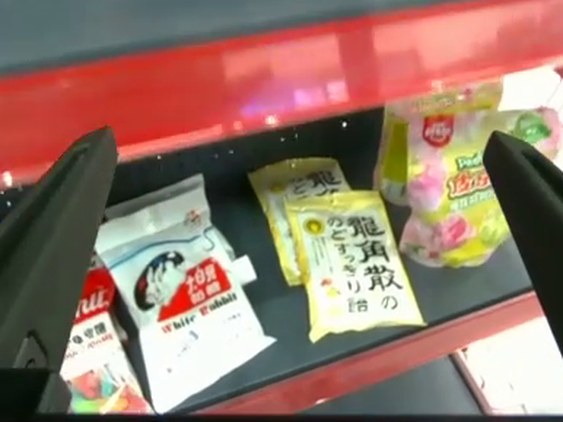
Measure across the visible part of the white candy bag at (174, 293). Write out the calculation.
Physical span ≈ 12.3 cm
Edges: (130, 313), (233, 268)
Span in pixels = √((233 − 130)² + (313 − 268)²) = 112 px
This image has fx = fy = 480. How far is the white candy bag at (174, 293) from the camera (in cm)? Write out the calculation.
Distance from the camera = focal length × physical span / span in pixels = 480 × 12.3 / 112 = 52.7 cm
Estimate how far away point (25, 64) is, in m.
0.183
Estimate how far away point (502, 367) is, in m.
0.905
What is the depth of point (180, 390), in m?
0.495
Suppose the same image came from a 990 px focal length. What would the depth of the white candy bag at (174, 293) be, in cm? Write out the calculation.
Distance from the camera = focal length × physical span / span in pixels = 990 × 12.3 / 112 = 108.7 cm
